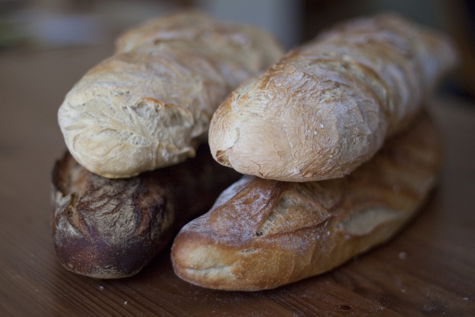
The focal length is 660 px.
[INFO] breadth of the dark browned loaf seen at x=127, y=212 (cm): 8.8
